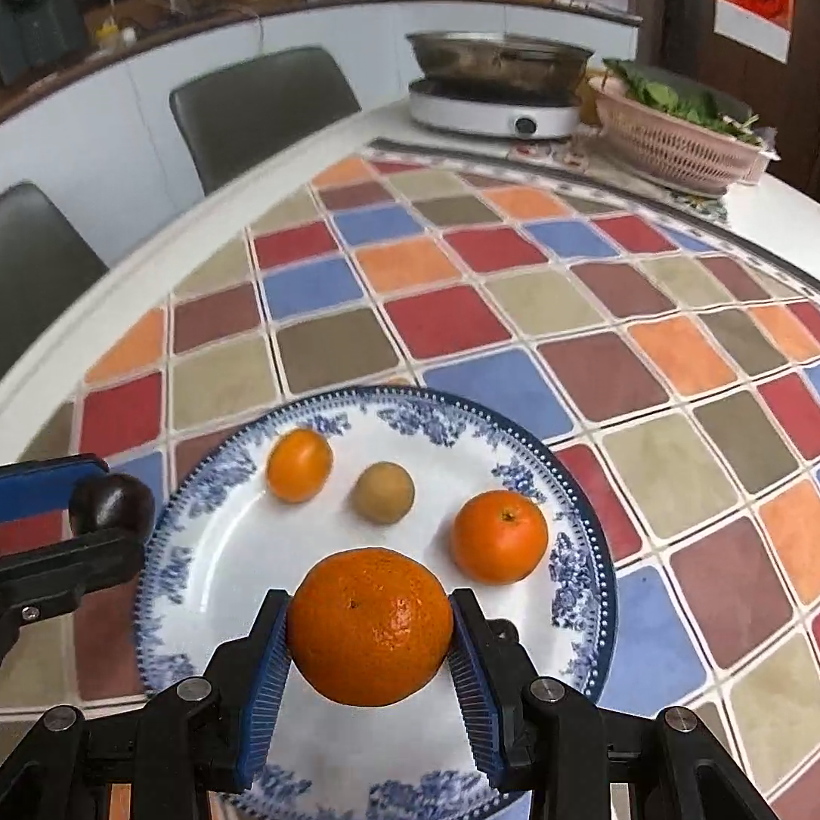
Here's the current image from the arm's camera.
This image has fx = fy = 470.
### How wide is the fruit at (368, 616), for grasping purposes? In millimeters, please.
~39 mm

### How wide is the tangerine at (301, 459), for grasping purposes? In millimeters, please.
~29 mm

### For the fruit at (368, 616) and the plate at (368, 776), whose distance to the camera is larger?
the plate

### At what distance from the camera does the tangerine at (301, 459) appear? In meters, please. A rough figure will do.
~0.21 m

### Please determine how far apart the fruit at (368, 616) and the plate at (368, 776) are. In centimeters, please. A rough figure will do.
~10 cm

